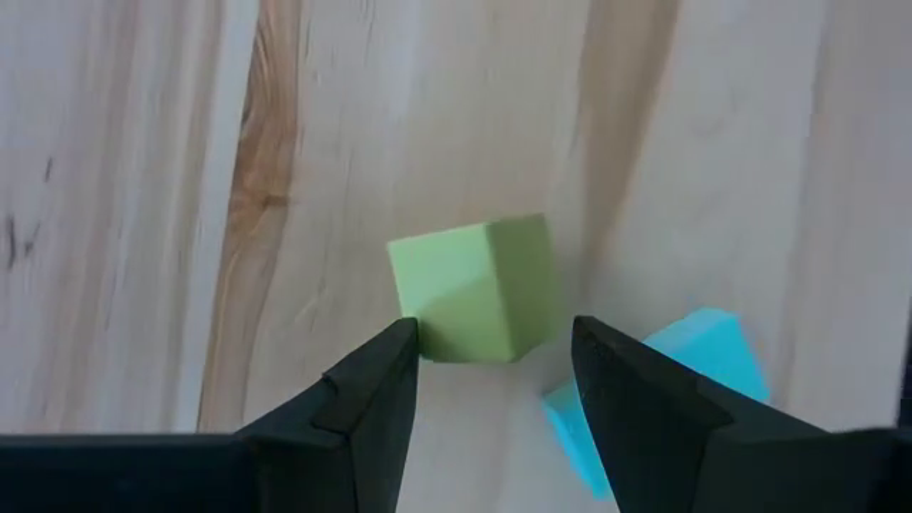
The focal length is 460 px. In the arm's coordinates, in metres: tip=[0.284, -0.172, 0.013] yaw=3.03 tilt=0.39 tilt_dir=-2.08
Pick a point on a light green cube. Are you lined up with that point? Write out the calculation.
Light green cube: at (478, 285)
Where the gripper would land: (502, 341)
Gap right in the picture: about -0.008 m
Gap up in the picture: about 0.013 m
Picture right, in the arm's axes = (cos(yaw), sin(yaw)) = (cos(3.03), sin(3.03)) = (-0.994, 0.111)
Picture up, in the arm's axes = (-sin(yaw), cos(yaw)) = (-0.111, -0.994)
Move = gap right * picture right + gap up * picture up = -0.008 * (-0.994, 0.111) + 0.013 * (-0.111, -0.994) = (0.007, -0.014) m
New position = tip + move = (0.284, -0.172) + (0.007, -0.014) = (0.291, -0.186) m
Length of the move = sqrt(0.007^2 + (-0.014)^2) = 0.016 m
Lined up (within 0.02 m)? 0.016 < 0.02, so yes
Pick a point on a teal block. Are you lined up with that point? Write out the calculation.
Teal block: at (716, 352)
Where the gripper would land: (502, 341)
Gap right in the picture: about 0.067 m
Gap up in the picture: about -0.008 m
Picture right, in the arm's axes = (cos(yaw), sin(yaw)) = (cos(3.03), sin(3.03)) = (-0.994, 0.111)
Picture up, in the arm's axes = (-sin(yaw), cos(yaw)) = (-0.111, -0.994)
Move = gap right * picture right + gap up * picture up = 0.067 * (-0.994, 0.111) + (-0.008) * (-0.111, -0.994) = (-0.066, 0.015) m
New position = tip + move = (0.284, -0.172) + (-0.066, 0.015) = (0.218, -0.157) m
Length of the move = sqrt((-0.066)^2 + 0.015^2) = 0.068 m
Lined up (within 0.02 m)? 0.068 >= 0.02, so no
